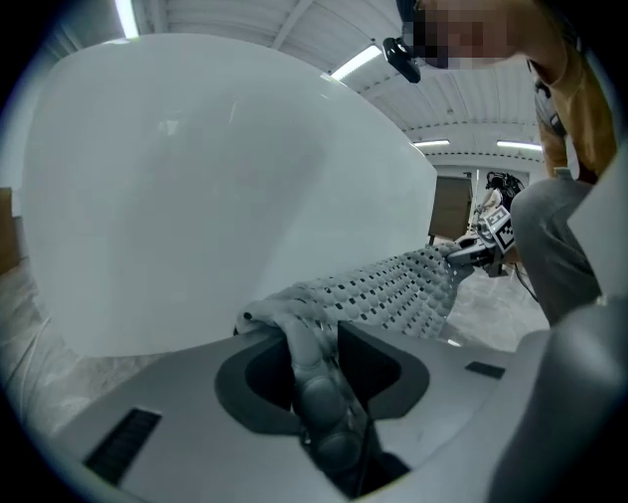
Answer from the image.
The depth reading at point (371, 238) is 16.5 inches.
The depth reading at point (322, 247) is 13.0 inches.
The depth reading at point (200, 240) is 7.8 inches.
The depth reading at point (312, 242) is 12.3 inches.
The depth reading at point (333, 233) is 13.3 inches.
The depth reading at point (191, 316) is 8.0 inches.
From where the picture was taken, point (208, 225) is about 7.9 inches away.
